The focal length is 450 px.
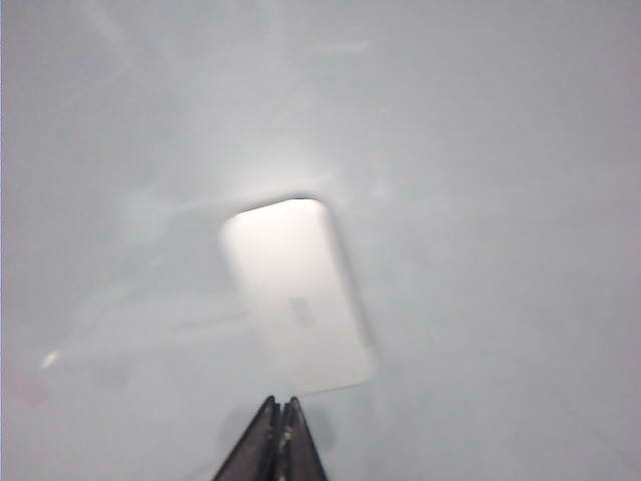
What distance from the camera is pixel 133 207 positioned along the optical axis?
28.5 cm

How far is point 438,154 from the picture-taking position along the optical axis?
27.0 cm

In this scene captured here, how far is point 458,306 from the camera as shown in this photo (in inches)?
11.80

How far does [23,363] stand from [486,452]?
1.104 feet

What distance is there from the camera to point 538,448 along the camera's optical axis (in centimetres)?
32.8

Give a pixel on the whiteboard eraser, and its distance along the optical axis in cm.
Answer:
(297, 295), 27.3 cm

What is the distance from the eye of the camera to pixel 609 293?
0.960 feet

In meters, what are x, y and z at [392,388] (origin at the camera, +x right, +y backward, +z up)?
(0.046, -0.320, -0.105)

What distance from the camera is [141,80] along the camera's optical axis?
0.853 feet

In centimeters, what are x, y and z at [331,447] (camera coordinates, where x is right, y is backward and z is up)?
(0.3, -33.5, -15.3)

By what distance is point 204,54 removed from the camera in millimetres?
254

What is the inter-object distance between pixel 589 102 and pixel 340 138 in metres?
0.14

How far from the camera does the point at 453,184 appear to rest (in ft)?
0.90

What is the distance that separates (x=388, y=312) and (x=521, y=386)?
0.11m

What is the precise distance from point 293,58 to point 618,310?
0.26m
